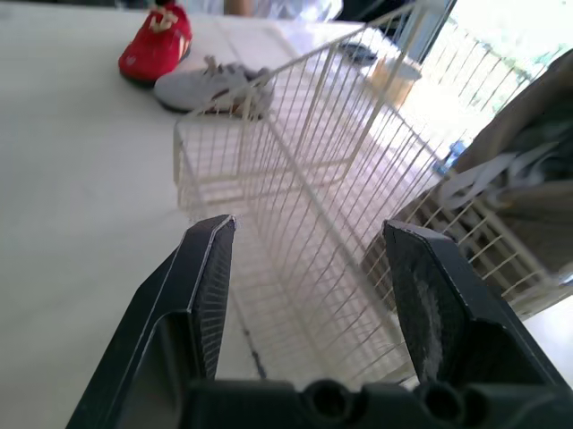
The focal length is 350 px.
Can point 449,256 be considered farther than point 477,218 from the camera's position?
No

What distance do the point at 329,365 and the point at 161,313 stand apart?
263 mm

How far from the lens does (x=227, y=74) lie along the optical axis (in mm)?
451

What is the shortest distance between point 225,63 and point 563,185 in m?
0.52

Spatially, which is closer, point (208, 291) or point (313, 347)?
point (208, 291)

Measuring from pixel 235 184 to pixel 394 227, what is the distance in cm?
32.5

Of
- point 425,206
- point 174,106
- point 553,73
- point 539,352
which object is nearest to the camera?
point 539,352

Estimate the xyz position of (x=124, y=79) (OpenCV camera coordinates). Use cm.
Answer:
(-23.4, -19.0, 49.4)

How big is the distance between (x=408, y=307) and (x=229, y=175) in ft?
1.12

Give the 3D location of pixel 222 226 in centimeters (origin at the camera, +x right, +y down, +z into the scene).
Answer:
(-1.6, 0.3, 8.4)

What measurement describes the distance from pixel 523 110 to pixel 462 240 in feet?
0.28

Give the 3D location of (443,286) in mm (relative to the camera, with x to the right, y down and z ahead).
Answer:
(30, 14, 66)

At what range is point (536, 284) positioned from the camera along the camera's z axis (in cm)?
18.4

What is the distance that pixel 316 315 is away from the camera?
321 mm

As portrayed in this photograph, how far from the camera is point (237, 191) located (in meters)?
0.40

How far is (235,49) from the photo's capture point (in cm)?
61.2

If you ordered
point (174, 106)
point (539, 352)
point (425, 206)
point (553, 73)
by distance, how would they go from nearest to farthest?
point (539, 352)
point (553, 73)
point (425, 206)
point (174, 106)

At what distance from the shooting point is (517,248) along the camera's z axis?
0.613ft

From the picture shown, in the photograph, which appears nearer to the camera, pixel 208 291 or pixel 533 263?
pixel 208 291

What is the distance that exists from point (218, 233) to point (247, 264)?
0.27 m

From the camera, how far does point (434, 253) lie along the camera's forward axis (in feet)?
0.24

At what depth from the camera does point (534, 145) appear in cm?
17.6

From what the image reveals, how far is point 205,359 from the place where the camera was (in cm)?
6.7
